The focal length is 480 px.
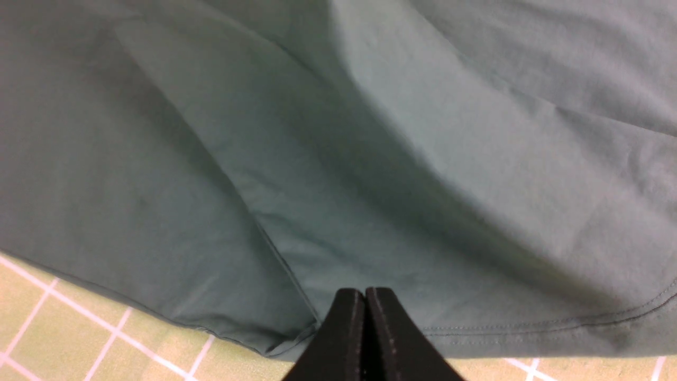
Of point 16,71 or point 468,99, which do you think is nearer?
point 468,99

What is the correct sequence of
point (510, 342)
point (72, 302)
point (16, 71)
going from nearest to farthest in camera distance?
point (510, 342)
point (72, 302)
point (16, 71)

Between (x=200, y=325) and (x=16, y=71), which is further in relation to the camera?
(x=16, y=71)

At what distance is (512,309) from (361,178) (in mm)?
104

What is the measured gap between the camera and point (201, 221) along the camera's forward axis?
272 millimetres

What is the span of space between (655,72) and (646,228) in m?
0.093

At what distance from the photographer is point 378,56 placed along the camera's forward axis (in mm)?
287

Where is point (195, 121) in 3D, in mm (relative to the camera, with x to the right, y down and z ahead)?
(-94, -47, 294)

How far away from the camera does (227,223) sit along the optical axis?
0.886 ft

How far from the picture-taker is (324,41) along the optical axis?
290 mm

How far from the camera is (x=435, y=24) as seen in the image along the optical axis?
298mm

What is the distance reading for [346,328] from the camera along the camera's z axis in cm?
9.3

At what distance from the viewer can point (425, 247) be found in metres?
0.252

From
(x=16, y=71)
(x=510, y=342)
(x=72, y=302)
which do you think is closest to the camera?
(x=510, y=342)

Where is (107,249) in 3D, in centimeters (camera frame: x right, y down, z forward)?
(-13.6, 2.8, 27.3)

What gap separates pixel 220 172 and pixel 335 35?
106 millimetres

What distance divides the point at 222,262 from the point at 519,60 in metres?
0.206

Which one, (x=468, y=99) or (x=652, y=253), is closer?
(x=652, y=253)

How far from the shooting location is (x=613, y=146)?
0.845ft

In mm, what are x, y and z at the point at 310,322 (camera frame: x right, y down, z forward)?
(-20, 64, 247)

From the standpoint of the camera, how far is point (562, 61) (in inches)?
10.96

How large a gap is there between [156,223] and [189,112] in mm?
72
